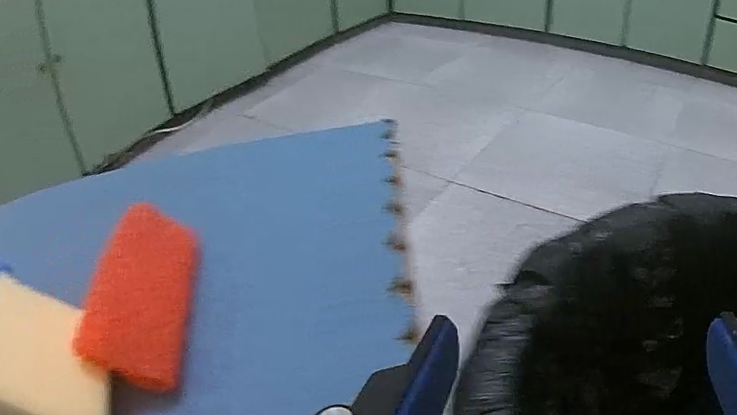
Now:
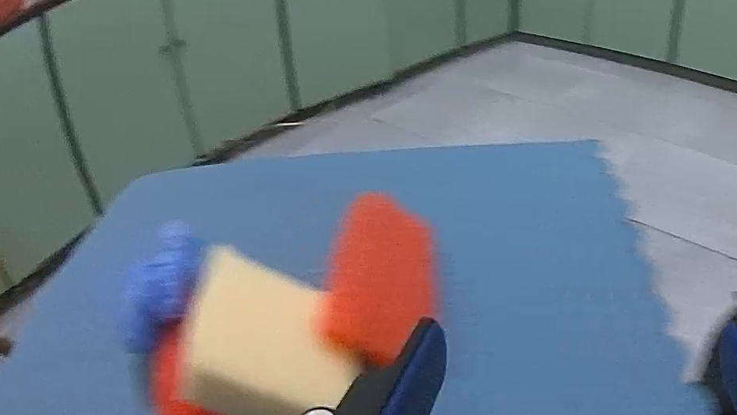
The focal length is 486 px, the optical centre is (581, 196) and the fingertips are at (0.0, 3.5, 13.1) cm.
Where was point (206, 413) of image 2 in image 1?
out of view
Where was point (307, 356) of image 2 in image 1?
[73, 376]
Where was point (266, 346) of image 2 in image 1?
[33, 369]
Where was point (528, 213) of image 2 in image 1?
[295, 206]
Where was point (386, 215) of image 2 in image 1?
[148, 226]
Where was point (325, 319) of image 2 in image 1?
[80, 339]
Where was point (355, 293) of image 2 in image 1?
[106, 310]
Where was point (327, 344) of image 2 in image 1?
[86, 363]
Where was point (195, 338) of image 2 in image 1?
out of view
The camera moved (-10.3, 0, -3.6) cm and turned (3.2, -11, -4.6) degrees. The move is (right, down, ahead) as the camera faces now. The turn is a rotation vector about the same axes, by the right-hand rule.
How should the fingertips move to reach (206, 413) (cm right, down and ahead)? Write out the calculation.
Same point in image 1: out of view, so can't triangulate
Estimated depth ≈ 16.8 cm
Right of the camera ≈ -18.6 cm
Down from the camera ≈ 10.8 cm
From the fingertips = (right, down, depth) - fingertips = (-18.6, 10.8, 16.8) - (0.0, 3.5, 13.1) = (-18.6, 7.3, 3.7) cm
Would the fingertips close on that exact spot? no
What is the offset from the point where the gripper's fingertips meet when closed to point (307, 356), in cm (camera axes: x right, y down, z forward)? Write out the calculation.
Same point in image 1: (73, 376)
Lens distortion: too large to triangulate
Estimated depth ≈ 19.6 cm
Right of the camera ≈ -13.1 cm
Down from the camera ≈ 7.6 cm
From the fingertips = (right, down, depth) - fingertips = (-13.1, 7.6, 19.6) - (0.0, 3.5, 13.1) = (-13.1, 4.1, 6.5) cm
Would the fingertips close on that exact spot? no
